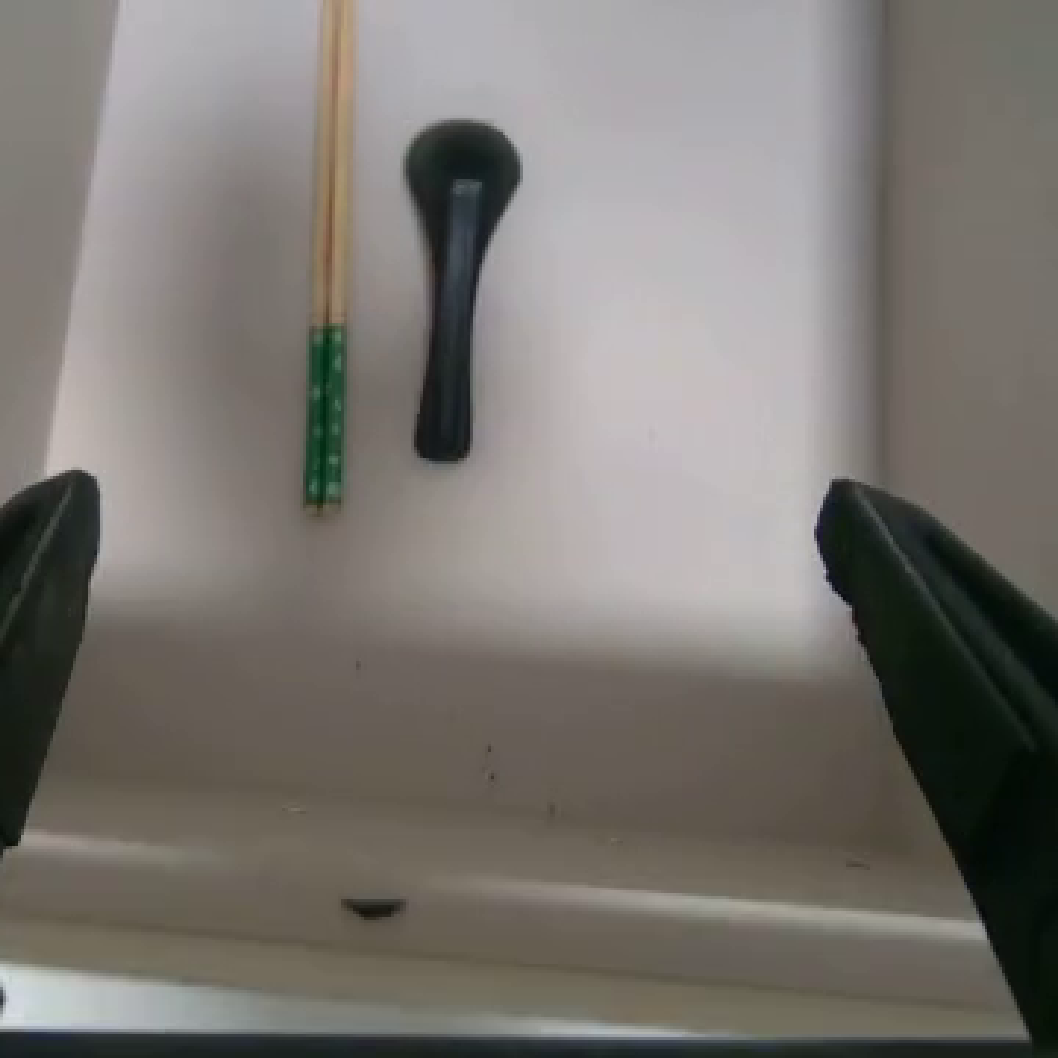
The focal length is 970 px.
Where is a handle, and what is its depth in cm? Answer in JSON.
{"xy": [442, 430], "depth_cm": 38.5}
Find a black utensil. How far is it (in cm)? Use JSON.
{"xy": [462, 157], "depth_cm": 39.2}
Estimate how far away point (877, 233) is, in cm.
39.0
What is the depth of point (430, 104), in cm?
40.8
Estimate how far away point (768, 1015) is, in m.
0.207
